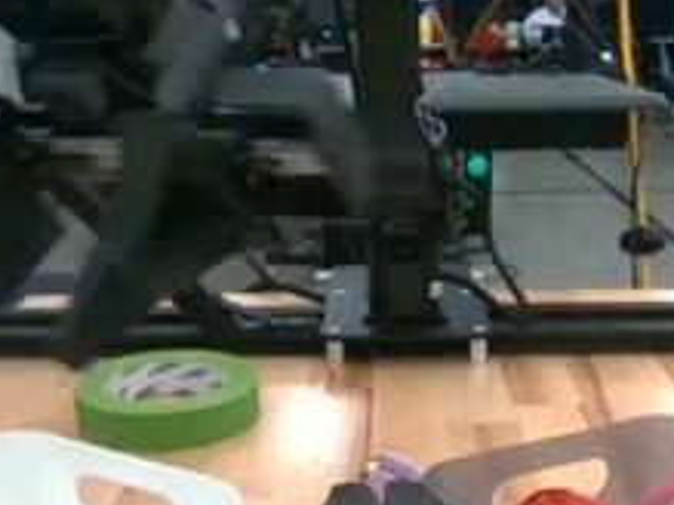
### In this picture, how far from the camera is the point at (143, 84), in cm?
33.4 cm.

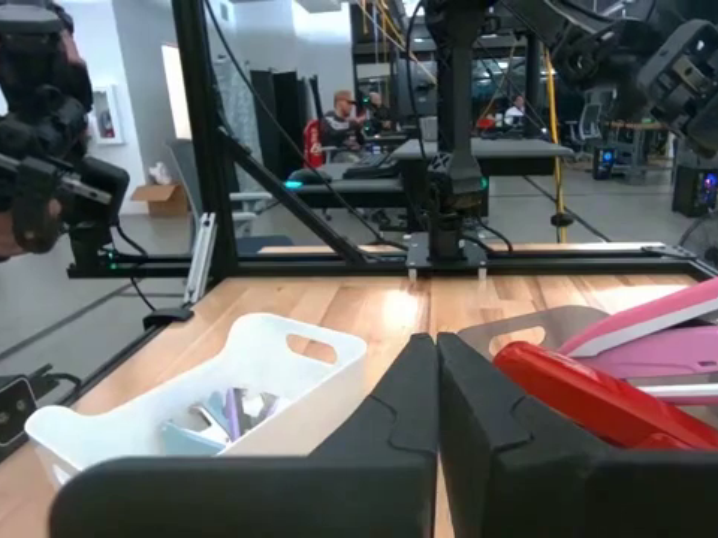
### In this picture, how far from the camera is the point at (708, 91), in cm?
33.7 cm.

